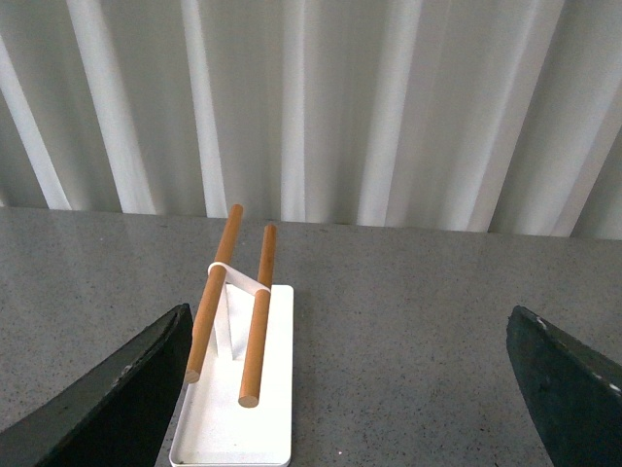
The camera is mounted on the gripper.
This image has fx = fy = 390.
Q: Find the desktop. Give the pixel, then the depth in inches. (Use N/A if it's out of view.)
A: (408, 332), 19 inches
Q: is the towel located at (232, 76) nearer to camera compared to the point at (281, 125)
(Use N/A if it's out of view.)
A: N/A
